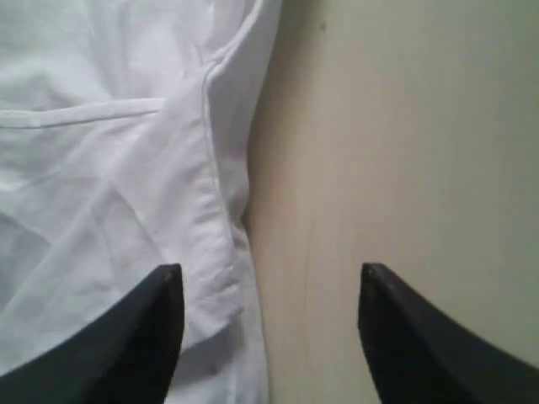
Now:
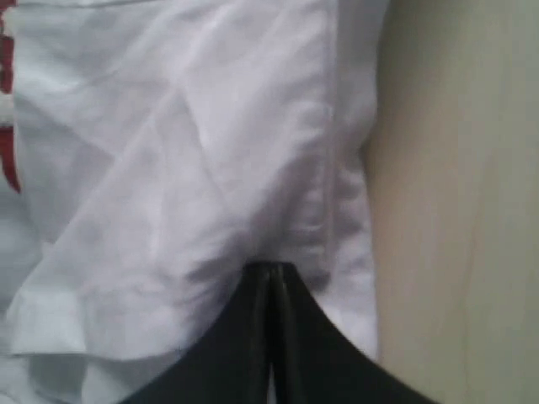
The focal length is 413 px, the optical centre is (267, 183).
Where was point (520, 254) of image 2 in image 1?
[343, 279]
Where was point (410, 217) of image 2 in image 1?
[274, 262]
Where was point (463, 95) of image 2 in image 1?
[296, 178]
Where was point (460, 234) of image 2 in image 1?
[305, 270]
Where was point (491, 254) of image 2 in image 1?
[325, 282]
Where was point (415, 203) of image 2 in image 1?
[276, 252]
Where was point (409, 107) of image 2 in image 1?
[265, 187]
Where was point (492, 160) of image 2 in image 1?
[318, 218]
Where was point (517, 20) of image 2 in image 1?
[321, 131]
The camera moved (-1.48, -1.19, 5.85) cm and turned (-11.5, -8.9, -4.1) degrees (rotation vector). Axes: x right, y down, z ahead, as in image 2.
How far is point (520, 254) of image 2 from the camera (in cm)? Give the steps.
In image 1: (343, 279)
Lens distortion: small
Corrected for the turn = (343, 279) rotated by (11.5, 8.9, 4.1) degrees = (405, 204)
Parallax in x = 405 - 520 = -115 px
Pixels from centre = 405 - 267 = 138 px
Depth = (focal length * move right - pixels from centre * move ahead) / parallax = (413 * (-1.48) - 138 * 5.85) / (-115) = (-611.24 - 807.3) / (-115) = -1418.54 / (-115) = 12.3 cm
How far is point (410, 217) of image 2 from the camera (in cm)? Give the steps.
In image 1: (274, 262)
Lens distortion: small
Corrected for the turn = (274, 262) rotated by (11.5, 8.9, 4.1) degrees = (336, 181)
Parallax in x = 336 - 410 = -74 px
Pixels from centre = 336 - 267 = 69 px
Depth = (focal length * move right - pixels from centre * move ahead) / parallax = (413 * (-1.48) - 69 * 5.85) / (-74) = (-611.24 - 403.65) / (-74) = -1014.89 / (-74) = 13.7 cm
